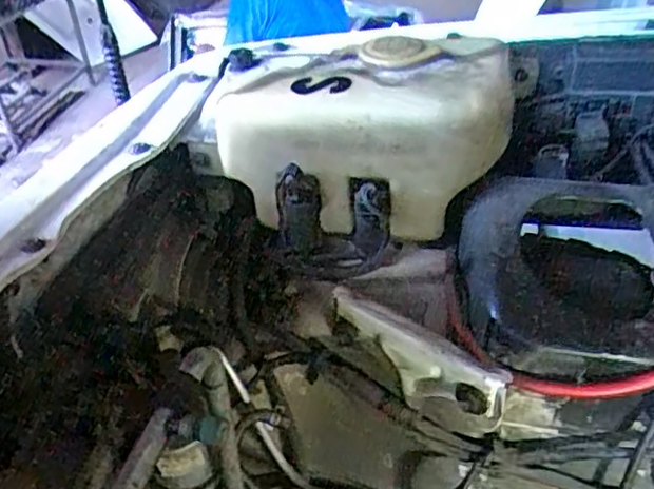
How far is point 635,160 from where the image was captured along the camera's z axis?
0.583m

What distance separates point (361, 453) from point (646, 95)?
1.319ft

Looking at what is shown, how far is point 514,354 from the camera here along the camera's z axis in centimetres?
49.9

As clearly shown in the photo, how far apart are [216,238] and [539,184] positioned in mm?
293

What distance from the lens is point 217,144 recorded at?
0.594 meters

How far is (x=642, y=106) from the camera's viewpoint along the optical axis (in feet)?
1.833

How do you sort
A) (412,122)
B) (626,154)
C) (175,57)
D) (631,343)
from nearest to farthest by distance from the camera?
1. (631,343)
2. (412,122)
3. (626,154)
4. (175,57)

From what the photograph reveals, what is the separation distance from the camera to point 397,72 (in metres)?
0.536

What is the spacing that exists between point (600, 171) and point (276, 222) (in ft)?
0.956

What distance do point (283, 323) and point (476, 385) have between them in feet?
0.691

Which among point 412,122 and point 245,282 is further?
point 245,282

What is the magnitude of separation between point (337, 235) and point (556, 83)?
0.746 feet

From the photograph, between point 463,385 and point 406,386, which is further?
point 406,386

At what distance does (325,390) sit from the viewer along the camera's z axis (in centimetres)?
61.5

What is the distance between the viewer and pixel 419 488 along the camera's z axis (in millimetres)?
618

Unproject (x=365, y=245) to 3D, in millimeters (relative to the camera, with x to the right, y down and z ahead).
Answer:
(34, 0, 590)

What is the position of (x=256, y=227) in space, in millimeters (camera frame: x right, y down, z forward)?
(-65, -16, 621)

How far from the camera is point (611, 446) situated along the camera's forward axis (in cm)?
50.6

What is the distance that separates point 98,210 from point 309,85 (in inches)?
7.90

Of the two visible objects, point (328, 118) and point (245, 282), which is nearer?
point (328, 118)

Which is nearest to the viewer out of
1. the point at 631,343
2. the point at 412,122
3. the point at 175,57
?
the point at 631,343

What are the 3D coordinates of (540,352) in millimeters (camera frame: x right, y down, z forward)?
(154, 78, 488)

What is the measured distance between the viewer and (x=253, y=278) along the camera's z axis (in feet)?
2.075
